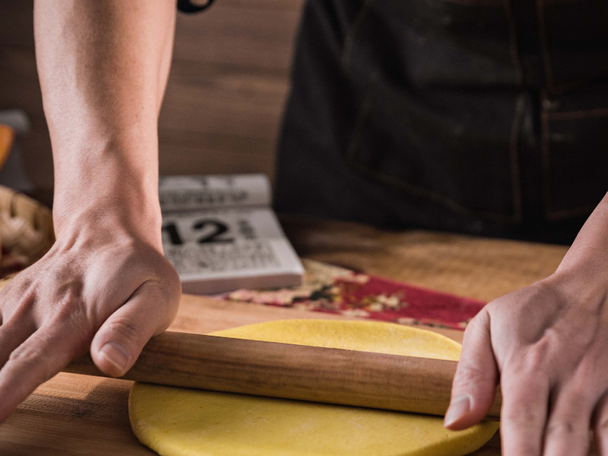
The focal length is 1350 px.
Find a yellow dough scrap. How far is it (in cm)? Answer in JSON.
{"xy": [301, 424], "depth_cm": 73.7}
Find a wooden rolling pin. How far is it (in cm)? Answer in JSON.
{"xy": [290, 371], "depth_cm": 74.6}
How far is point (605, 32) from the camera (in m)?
1.01
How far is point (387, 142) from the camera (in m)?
1.10
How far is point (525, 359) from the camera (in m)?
0.67
